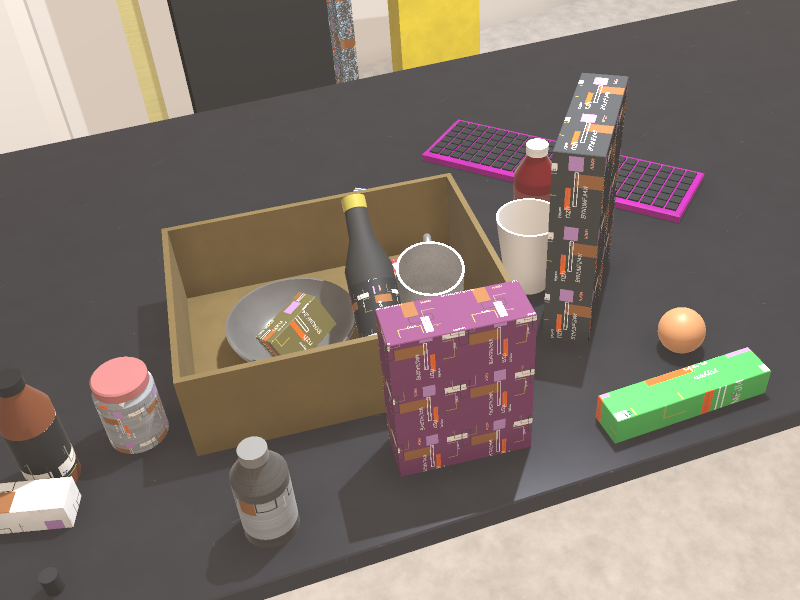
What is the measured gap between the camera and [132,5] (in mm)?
2571

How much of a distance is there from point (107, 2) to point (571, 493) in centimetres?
288.0

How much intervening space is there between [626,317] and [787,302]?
21.3cm

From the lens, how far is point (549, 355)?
1.107m

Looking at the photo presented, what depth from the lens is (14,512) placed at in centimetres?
92.9

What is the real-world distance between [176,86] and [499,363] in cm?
294.4

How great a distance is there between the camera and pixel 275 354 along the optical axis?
1043 millimetres

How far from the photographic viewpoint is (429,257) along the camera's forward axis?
112.4 centimetres

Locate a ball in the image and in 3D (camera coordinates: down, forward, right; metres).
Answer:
[681,330], at (0.037, 1.058, 0.339)

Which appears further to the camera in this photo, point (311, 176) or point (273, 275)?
point (311, 176)

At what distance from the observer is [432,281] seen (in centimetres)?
116.5

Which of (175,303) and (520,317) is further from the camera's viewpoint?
(175,303)

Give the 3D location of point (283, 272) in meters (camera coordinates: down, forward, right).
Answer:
(-0.039, 1.250, -0.166)

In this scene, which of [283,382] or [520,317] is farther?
[283,382]

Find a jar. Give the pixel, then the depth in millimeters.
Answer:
[129, 405], 974 millimeters

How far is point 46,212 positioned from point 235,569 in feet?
2.608

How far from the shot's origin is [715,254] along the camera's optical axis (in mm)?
1239

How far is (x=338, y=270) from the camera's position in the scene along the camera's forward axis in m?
1.263

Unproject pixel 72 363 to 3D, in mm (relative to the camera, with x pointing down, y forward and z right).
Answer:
(83, 1154, -430)
